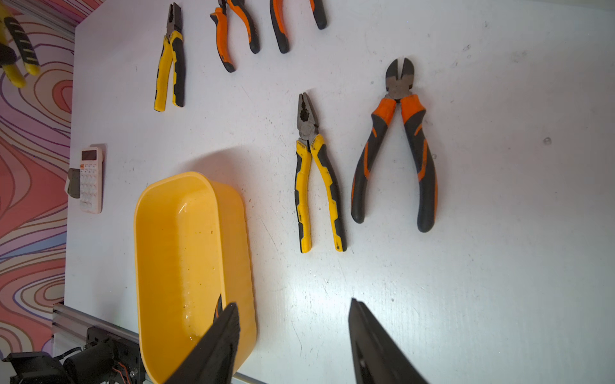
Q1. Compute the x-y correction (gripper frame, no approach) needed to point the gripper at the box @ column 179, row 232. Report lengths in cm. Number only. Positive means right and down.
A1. (-20, 13)

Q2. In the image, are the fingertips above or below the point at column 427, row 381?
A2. above

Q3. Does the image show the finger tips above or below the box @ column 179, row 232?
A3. below

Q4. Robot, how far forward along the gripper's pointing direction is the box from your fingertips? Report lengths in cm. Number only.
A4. 23

